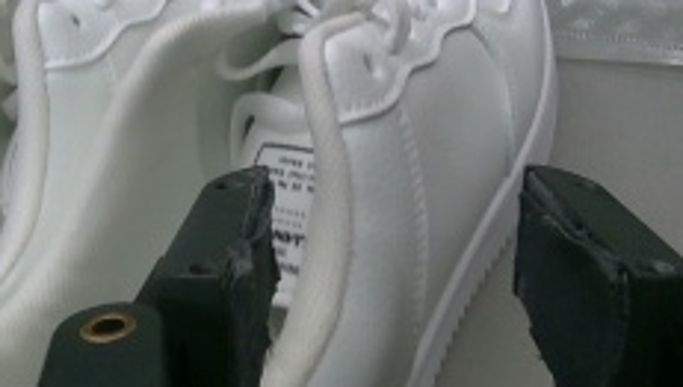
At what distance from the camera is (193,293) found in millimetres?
71

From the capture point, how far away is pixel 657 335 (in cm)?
7.1

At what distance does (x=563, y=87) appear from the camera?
259mm

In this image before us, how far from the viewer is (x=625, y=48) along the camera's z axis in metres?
0.261

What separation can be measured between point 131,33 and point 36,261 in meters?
0.075

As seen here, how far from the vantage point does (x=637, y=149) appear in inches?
9.19

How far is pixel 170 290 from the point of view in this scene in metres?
0.072

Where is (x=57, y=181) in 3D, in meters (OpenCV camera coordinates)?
(-0.073, -0.003, 0.165)

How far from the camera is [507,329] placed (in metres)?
0.205

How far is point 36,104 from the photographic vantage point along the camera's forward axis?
164 mm

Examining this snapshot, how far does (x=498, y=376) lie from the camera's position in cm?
19.7

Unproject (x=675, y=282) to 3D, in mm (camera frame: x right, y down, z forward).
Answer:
(36, 10, 70)

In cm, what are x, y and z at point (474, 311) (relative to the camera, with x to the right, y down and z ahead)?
(4.3, 3.9, 21.0)

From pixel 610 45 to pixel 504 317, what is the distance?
130 millimetres
